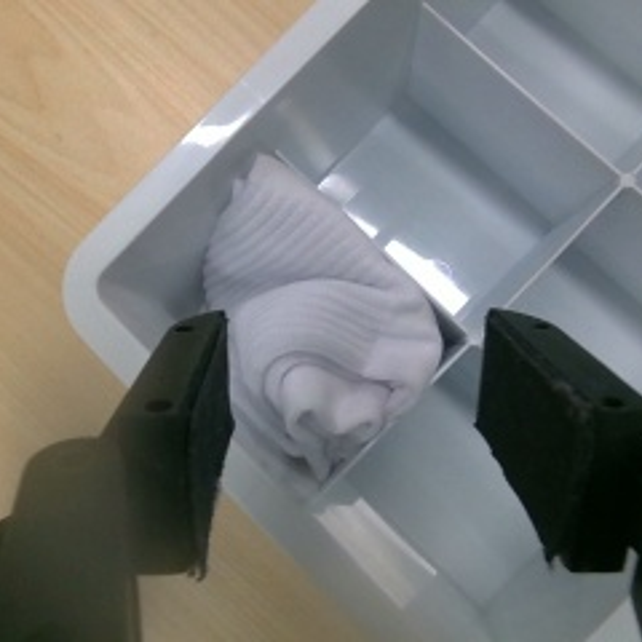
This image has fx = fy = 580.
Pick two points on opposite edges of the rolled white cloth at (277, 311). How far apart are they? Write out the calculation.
Real size: about 7.1 cm
Opposite edges: (209, 243), (389, 422)
Apparent size = sqrt((389 - 209)^2 + (422 - 243)^2) = 254 px
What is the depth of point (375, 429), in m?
0.148
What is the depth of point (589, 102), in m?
0.209
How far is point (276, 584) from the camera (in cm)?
20.7
